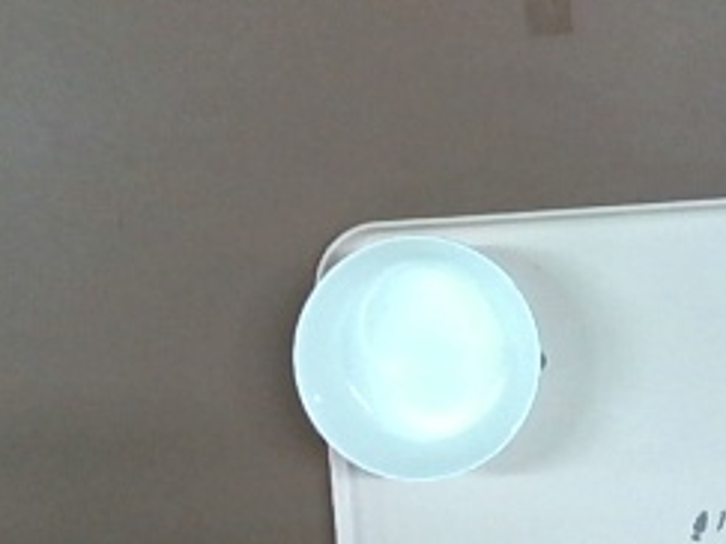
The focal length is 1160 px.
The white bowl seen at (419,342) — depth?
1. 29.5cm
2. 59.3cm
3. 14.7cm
2
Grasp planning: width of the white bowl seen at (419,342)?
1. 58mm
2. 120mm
2
